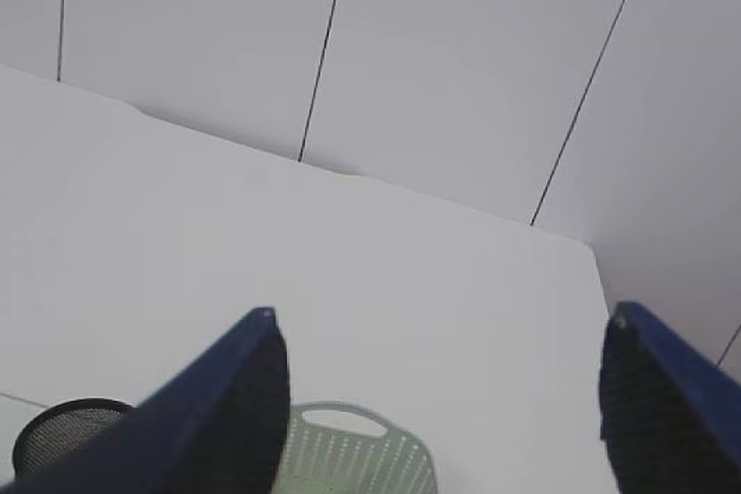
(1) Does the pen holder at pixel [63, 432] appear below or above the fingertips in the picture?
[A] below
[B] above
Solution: A
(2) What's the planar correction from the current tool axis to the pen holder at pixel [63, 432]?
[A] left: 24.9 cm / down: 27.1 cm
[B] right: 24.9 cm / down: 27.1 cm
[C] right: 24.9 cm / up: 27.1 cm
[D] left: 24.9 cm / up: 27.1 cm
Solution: A
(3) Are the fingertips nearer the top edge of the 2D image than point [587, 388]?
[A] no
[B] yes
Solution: B
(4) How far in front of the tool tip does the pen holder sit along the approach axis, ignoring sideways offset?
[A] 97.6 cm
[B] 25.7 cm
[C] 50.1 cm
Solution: B
